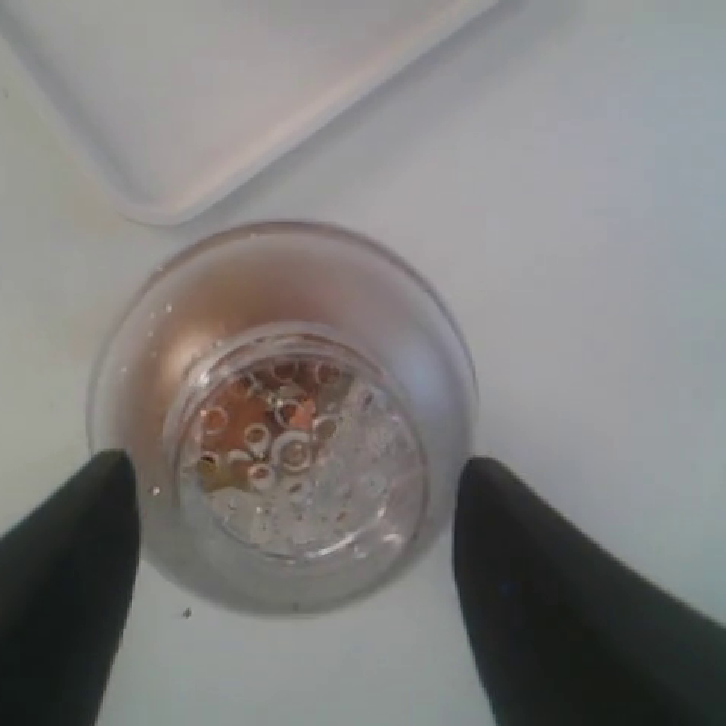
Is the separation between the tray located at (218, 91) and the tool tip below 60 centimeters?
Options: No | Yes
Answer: Yes
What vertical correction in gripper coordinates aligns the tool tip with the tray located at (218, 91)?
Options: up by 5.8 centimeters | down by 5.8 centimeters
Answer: up by 5.8 centimeters
